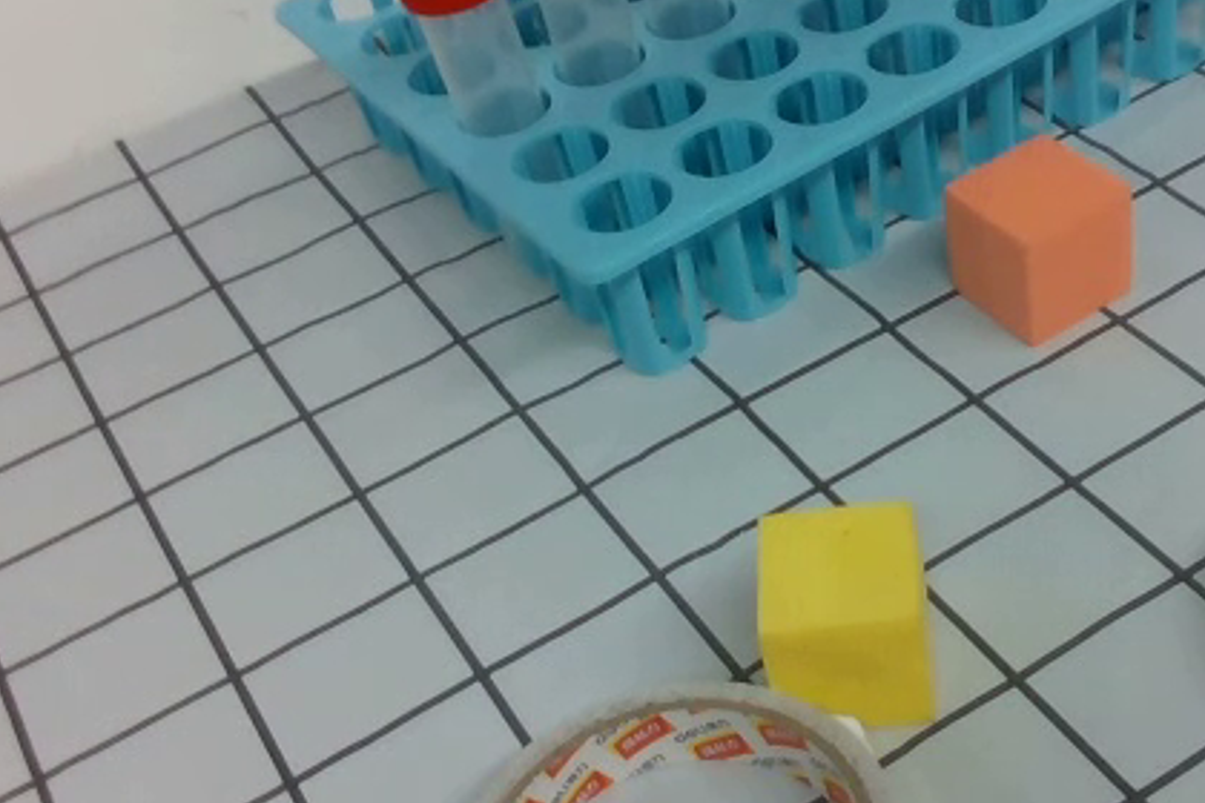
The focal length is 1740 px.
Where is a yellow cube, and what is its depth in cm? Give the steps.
Location: (844, 632)
Endpoints: (832, 508), (852, 714)
Size in pixels = √((852 - 832)² + (714 - 508)²) = 207 px
True size ≈ 4.4 cm
Distance = focal length · true size / size in pixels = 1740 · 4.4 / 207 = 37.0 cm
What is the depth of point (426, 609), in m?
0.423
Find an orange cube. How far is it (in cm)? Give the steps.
Location: (1042, 222)
Endpoints: (956, 284), (1129, 189)
Size in pixels = √((1129 - 956)² + (284 - 189)²) = 197 px
True size ≈ 5.5 cm
Distance = focal length · true size / size in pixels = 1740 · 5.5 / 197 = 48.6 cm
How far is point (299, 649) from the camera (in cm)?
41.9
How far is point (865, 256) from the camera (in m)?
0.504
